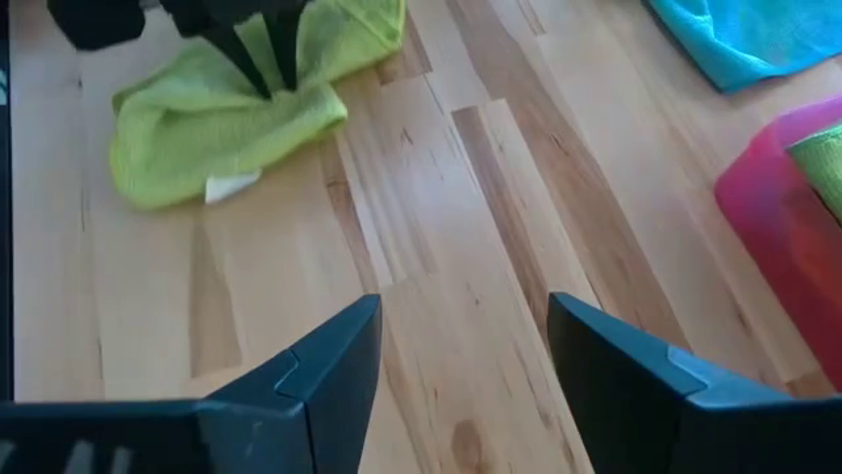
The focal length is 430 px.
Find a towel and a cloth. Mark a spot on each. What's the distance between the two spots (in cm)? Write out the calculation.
Towel: pixel (817, 152), depth ≈ 23.3 cm
Cloth: pixel (203, 132), depth ≈ 30.9 cm
Offset in the image plane ≈ 37.9 cm
Depth offset = 30.9 - 23.3 = 7.6 cm
Distance = √(offset in the image plane² + depth offset²) = √(37.9² + 7.6²) = 38.7 cm
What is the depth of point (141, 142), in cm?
30.3
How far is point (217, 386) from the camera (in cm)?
26.1
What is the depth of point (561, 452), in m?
0.249
